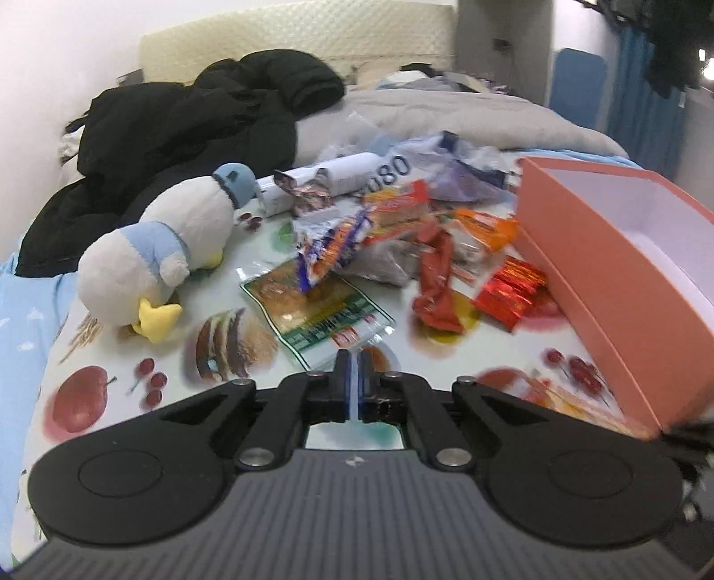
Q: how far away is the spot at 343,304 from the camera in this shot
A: 0.331m
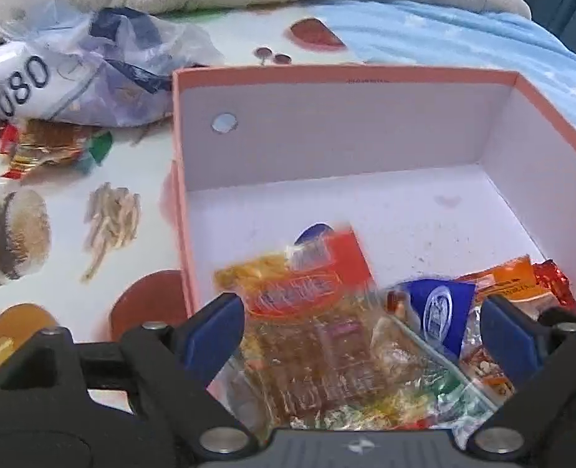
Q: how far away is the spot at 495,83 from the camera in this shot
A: 0.369m
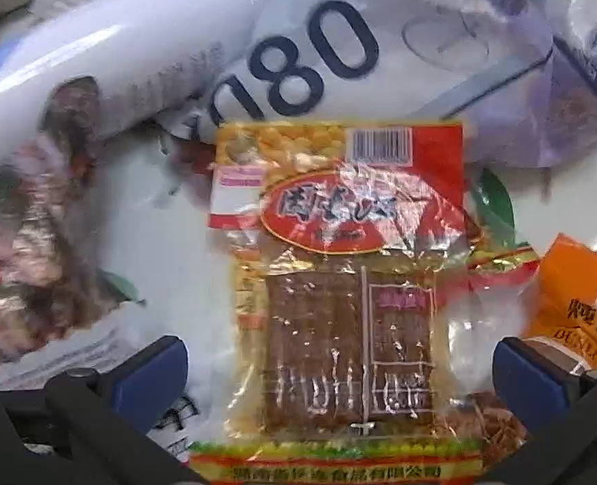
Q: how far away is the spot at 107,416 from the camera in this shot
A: 0.082m
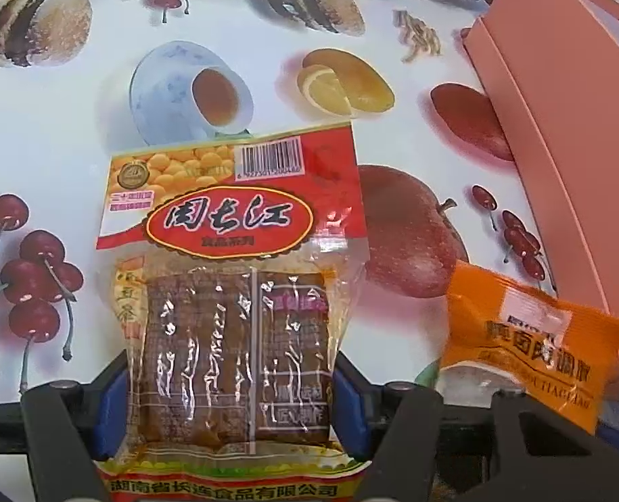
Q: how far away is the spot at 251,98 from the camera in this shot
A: 0.276m
